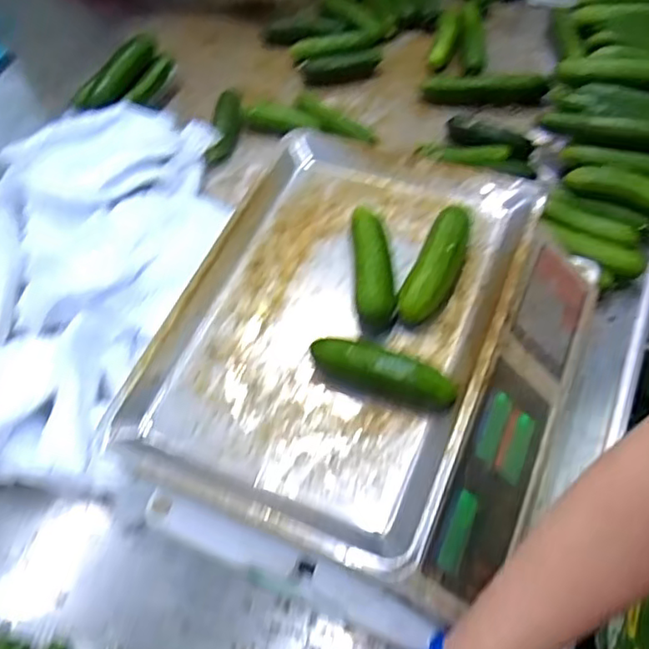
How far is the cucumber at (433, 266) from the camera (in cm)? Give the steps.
Edges: (466, 208), (406, 325)
True size ≈ 10.4 cm
Apparent size = √((466 - 406)² + (325 - 208)²) = 131 px
Focal length ≈ 620 px
Distance from the camera = focal length × true size / apparent size = 620 × 10.4 / 131 = 49.2 cm
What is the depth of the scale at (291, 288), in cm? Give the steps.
Edges: (493, 173), (306, 559)
True size ≈ 34.8 cm
Apparent size = √((493 - 306)² + (559 - 173)²) = 429 px
Distance from the camera = focal length × true size / apparent size = 620 × 34.8 / 429 = 50.3 cm
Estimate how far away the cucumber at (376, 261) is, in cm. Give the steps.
Edges: (369, 209), (377, 332)
True size ≈ 9.8 cm
Apparent size = √((377 - 369)² + (332 - 209)²) = 123 px
Distance from the camera = focal length × true size / apparent size = 620 × 9.8 / 123 = 49.4 cm
